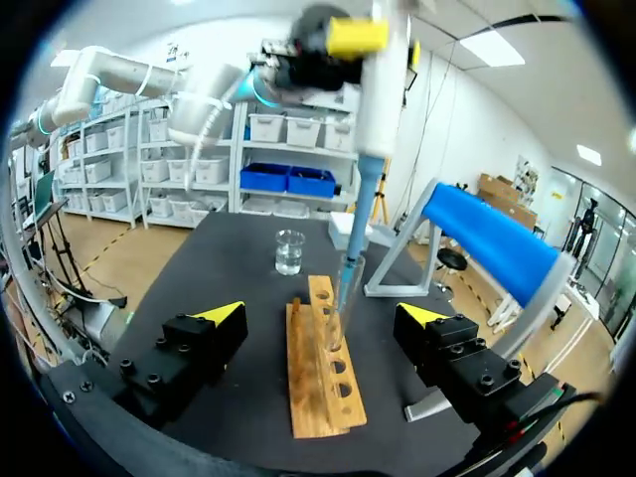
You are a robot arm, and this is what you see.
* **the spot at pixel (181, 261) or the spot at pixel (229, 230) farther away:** The spot at pixel (229, 230)
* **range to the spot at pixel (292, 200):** 2.246 m
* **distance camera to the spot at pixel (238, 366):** 0.245 m
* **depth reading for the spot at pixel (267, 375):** 0.244 m
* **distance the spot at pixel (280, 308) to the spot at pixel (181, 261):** 0.277 m
